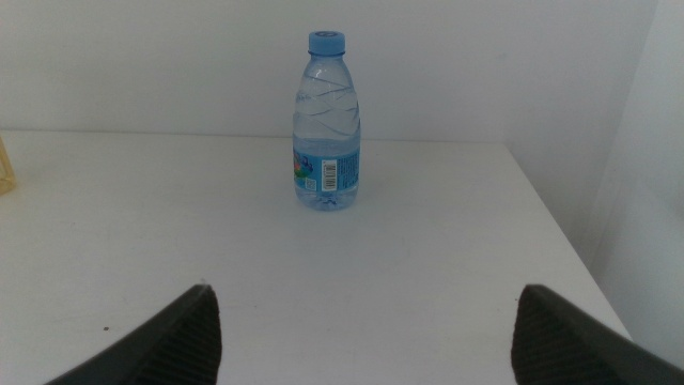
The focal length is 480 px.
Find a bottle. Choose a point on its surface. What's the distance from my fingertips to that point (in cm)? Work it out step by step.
Where the fingertips would meet: pixel (365, 325), depth ≈ 11.9 cm
Bottle: pixel (326, 133), depth ≈ 44.3 cm
Forward = object depth − fingertip depth = 44.3 − 11.9 = 32.4 cm
Right of the fingertips ≈ -1.5 cm
Down from the fingertips ≈ -8.9 cm
Straight-line distance = √(forward² + right² + down²) = √(32.4² + (-1.5)² + (-8.9)²) = 33.6 cm
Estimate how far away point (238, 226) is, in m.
0.451
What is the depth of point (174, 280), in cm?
38.1
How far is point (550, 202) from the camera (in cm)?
68.6
